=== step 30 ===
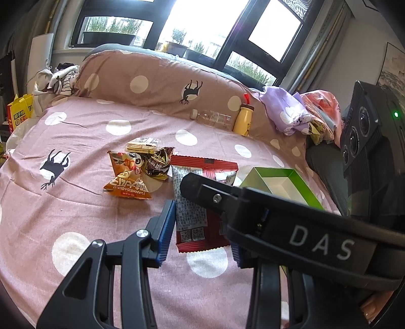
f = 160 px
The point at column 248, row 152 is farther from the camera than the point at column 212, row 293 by 0.384 m.
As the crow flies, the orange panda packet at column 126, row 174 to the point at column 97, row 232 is 0.102 m.
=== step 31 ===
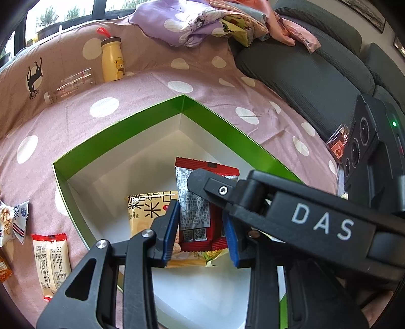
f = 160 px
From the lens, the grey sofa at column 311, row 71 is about 0.457 m away.
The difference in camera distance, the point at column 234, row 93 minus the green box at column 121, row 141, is 0.271 m.
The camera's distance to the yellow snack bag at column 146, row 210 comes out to 0.149 m.
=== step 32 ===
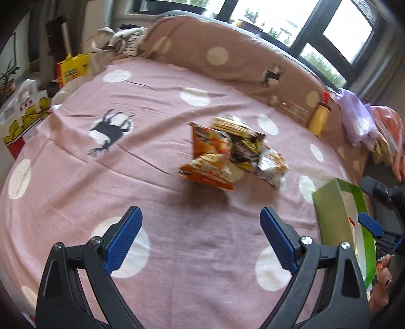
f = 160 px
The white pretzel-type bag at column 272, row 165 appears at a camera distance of 0.226 m.
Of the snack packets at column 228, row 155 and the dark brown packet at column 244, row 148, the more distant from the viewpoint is the dark brown packet.
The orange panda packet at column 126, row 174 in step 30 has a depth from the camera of 0.218 m.
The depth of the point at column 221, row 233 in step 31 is 0.123 m.
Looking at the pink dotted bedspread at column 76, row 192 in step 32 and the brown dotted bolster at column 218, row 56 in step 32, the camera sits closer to the pink dotted bedspread.
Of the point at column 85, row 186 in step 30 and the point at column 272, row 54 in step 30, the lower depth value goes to the point at column 85, row 186 in step 30.
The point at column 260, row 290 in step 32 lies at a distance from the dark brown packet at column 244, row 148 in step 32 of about 0.211 m.
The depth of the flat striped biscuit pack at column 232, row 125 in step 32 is 0.220 m.
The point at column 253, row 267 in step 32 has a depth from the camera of 0.167 m.
